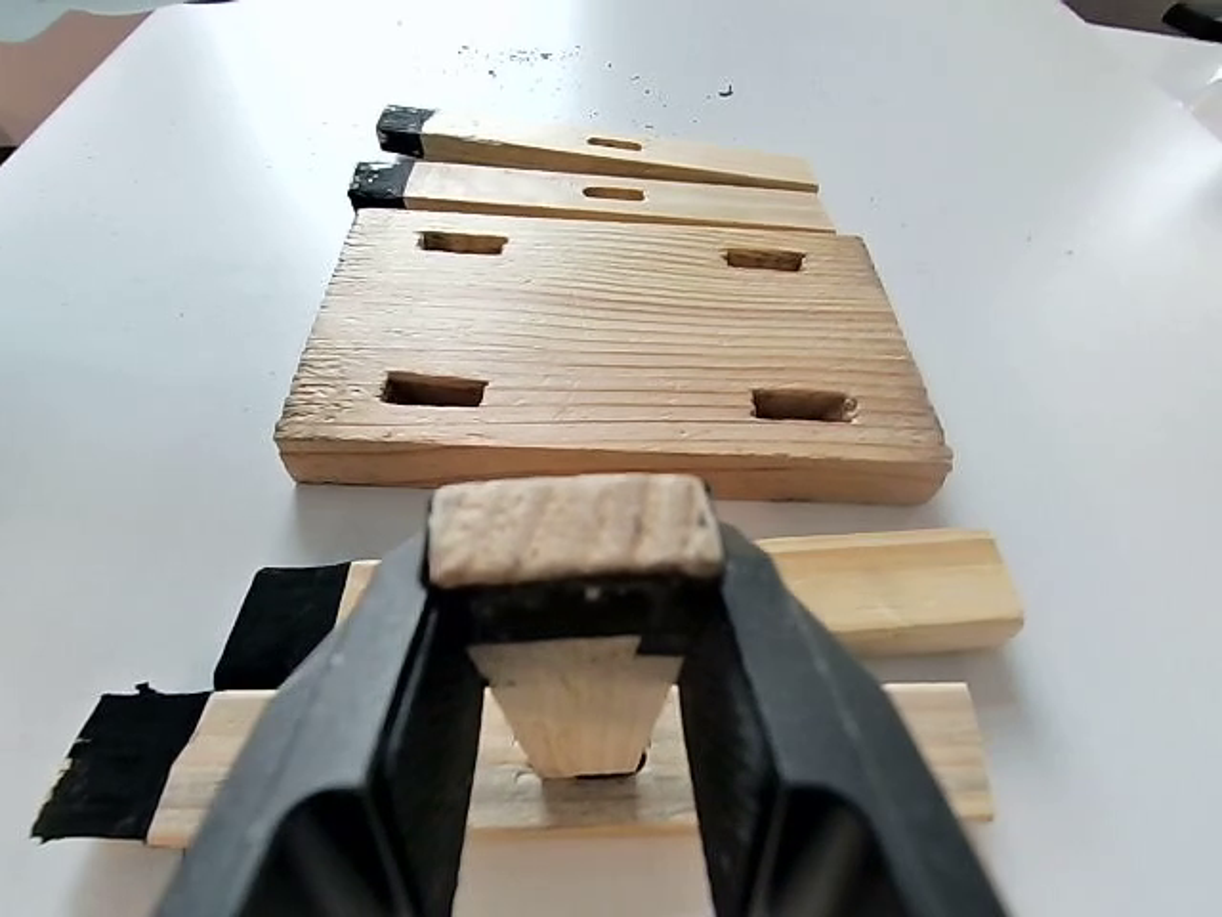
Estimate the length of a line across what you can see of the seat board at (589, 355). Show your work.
Actual span ≈ 21.3 cm
Opposite edges: (307, 344), (916, 368)
Apparent span = √((916 − 307)² + (368 − 344)²) = 609 px
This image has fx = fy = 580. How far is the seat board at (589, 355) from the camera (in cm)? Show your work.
Distance = focal length × actual span ÷ apparent span = 580 × 21.3 ÷ 609 = 20.3 cm
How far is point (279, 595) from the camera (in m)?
0.15
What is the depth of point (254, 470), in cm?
19.3
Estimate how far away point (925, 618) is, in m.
0.16
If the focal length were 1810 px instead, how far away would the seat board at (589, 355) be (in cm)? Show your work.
Distance = focal length × actual span ÷ apparent span = 1810 × 21.3 ÷ 609 = 63.3 cm
